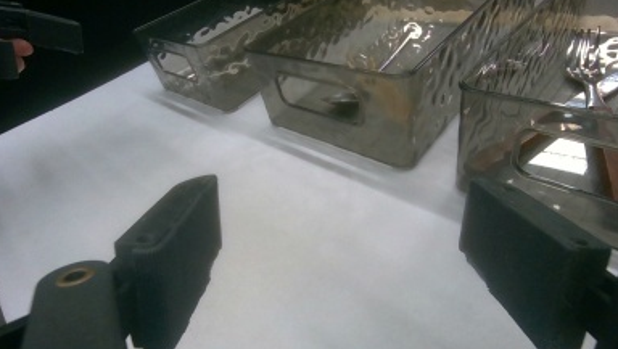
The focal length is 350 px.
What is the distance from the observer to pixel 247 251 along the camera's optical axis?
0.752 feet

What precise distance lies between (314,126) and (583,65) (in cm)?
24.0

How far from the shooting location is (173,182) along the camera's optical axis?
0.301m

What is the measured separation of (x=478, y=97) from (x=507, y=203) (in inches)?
4.62

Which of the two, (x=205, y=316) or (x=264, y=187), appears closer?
(x=205, y=316)

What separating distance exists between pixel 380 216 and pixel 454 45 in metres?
0.125

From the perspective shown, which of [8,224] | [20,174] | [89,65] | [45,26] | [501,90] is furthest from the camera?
[89,65]

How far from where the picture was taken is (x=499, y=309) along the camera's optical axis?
170 millimetres

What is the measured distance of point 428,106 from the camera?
0.236 metres

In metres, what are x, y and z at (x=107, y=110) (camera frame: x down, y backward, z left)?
(-0.082, -0.442, 0.257)

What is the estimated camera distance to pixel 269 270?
0.703 ft

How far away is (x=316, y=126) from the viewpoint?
0.288 m

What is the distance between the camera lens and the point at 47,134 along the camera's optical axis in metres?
0.423

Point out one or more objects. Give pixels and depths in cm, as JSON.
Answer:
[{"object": "fork", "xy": [588, 79], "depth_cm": 28.5}]

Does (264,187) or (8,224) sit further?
(8,224)

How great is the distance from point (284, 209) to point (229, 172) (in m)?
0.072

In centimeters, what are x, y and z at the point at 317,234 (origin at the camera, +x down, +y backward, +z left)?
(3.9, -22.8, -0.6)

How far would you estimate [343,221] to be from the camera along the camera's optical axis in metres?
0.231
